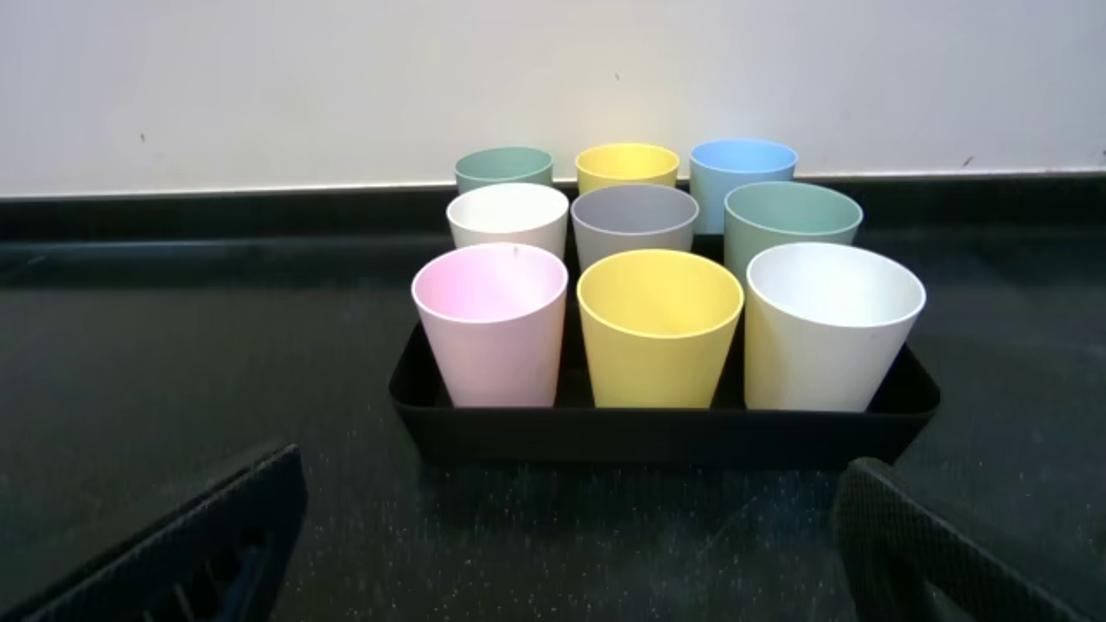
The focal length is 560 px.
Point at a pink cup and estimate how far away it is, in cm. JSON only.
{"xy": [489, 287], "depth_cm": 30.7}
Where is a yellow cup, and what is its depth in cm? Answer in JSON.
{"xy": [662, 299], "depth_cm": 29.8}
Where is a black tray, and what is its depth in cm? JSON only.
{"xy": [571, 432], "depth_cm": 27.2}
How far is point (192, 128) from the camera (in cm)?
49.9
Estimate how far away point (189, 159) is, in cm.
51.6
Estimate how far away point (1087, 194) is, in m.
0.45
